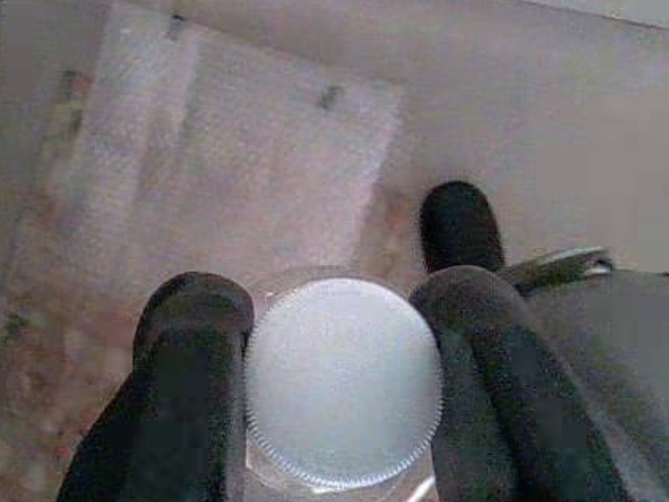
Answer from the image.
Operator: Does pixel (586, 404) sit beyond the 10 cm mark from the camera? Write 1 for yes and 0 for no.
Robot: 0
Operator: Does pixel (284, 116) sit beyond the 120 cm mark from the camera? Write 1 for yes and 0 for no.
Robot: 0
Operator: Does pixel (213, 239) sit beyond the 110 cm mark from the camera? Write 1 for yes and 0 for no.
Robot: 0
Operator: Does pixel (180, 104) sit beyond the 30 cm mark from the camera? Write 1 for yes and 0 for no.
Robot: 1
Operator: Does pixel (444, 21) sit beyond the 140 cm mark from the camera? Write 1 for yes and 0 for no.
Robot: 0
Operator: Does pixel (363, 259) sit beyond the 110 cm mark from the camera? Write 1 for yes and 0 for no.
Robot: 0
